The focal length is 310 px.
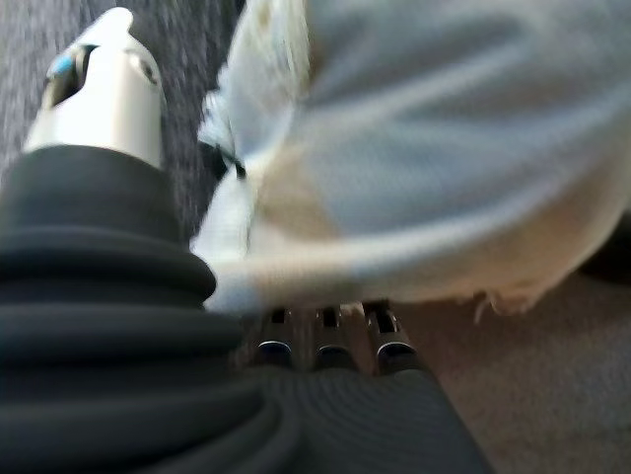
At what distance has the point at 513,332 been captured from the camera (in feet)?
1.133

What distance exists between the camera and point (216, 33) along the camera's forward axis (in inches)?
6.60

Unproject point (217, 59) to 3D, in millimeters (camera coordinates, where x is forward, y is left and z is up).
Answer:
(168, 40, 85)

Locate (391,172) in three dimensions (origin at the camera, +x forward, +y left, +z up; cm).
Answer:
(10.0, -3.3, 1.5)

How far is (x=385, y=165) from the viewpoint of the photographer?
10.0cm

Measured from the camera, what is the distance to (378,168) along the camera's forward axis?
0.100 meters

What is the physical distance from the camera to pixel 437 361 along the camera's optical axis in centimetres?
38.3

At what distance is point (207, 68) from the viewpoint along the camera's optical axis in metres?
0.164

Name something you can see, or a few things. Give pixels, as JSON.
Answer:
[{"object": "cushion", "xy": [444, 159]}]

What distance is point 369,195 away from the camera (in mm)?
100

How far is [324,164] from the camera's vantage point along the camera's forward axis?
10.2 cm
